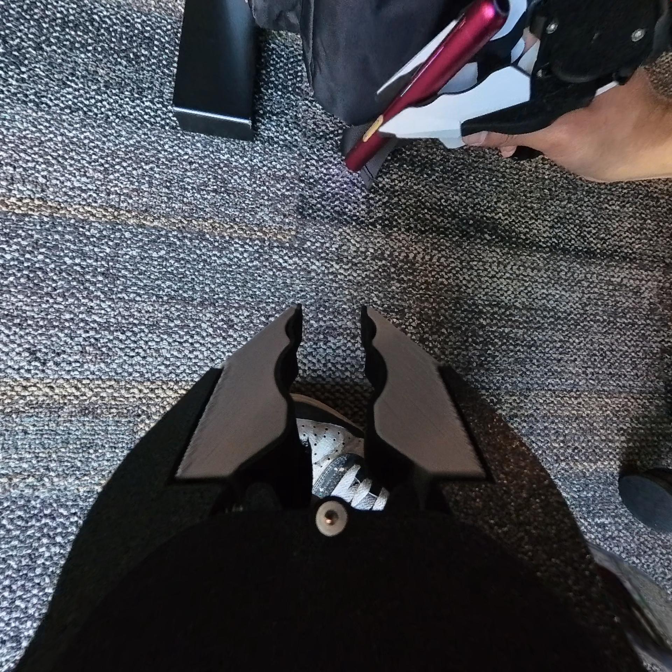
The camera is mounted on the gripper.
estimated depth of the spot at (199, 79) ... 28.6 cm
closer to camera (the spot at (284, 450) vs the spot at (11, 589)) ... the spot at (284, 450)
farther from camera (the spot at (472, 426) vs the spot at (54, 46)) ... the spot at (54, 46)
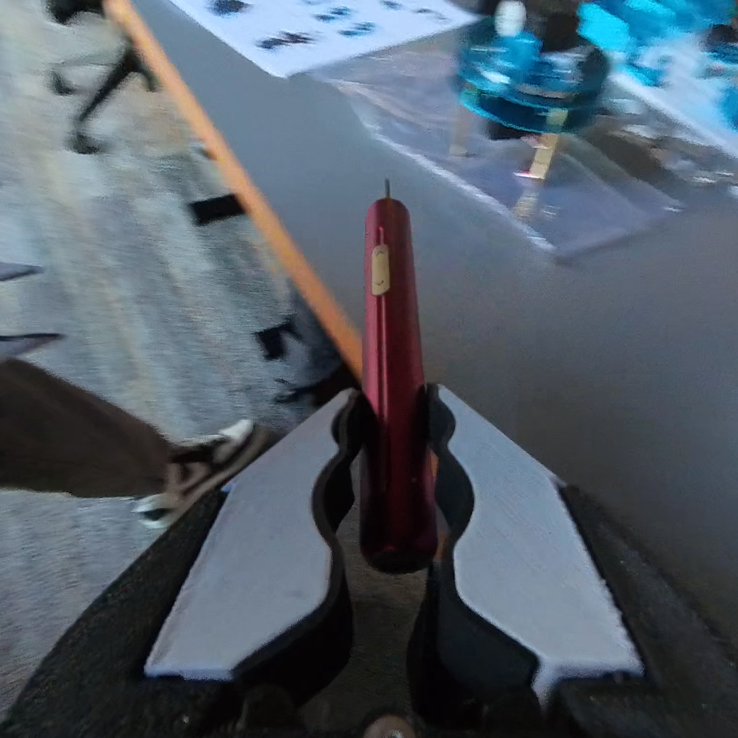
estimated depth of the spot at (264, 385) ... 120.1 cm
closer to camera (the spot at (589, 307) vs the spot at (273, 638)) ... the spot at (273, 638)
farther from camera (the spot at (154, 687) vs the spot at (403, 19)) ... the spot at (403, 19)
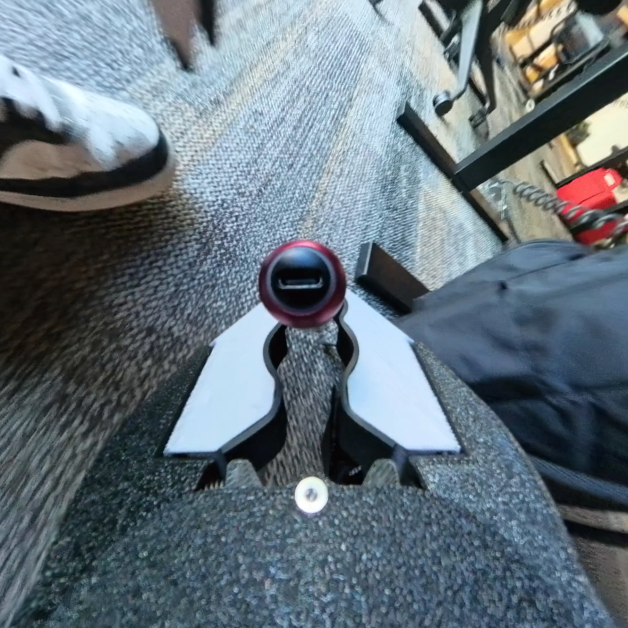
estimated depth of the spot at (318, 282) ... 6.2 cm
closer to camera (the spot at (619, 146) vs the spot at (394, 54)) ... the spot at (394, 54)
farther from camera (the spot at (521, 50) vs the spot at (184, 123)) ... the spot at (521, 50)
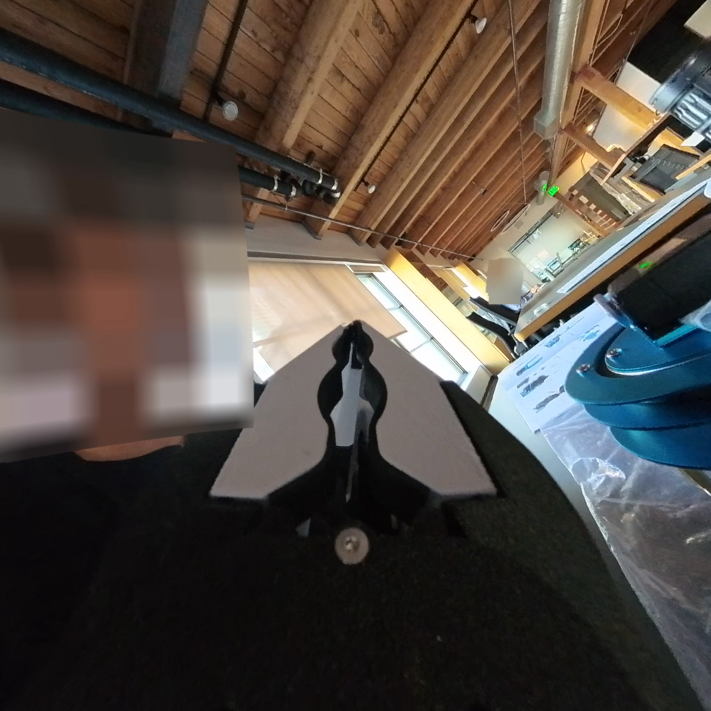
estimated depth of the spot at (666, 307) ... 10.9 cm
closer to camera (the spot at (386, 52) vs the spot at (436, 102)) ... the spot at (386, 52)
farther from camera (the spot at (419, 124) vs the spot at (656, 135)) ... the spot at (419, 124)
